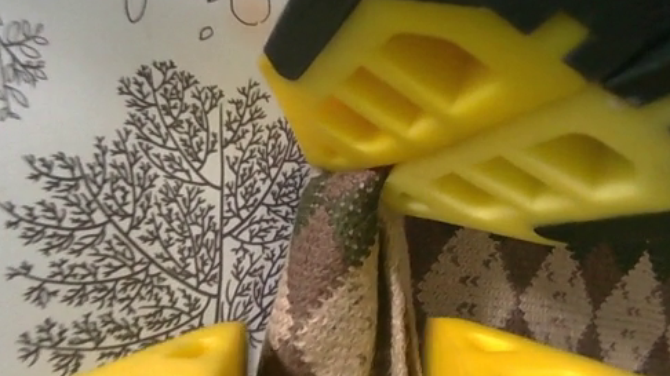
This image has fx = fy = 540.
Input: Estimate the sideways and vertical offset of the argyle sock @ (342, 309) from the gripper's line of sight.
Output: Move 0.001 m right and 0.008 m up to align with the argyle sock @ (342, 309).
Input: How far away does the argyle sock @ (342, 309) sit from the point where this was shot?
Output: Roughly 0.090 m from the viewpoint.
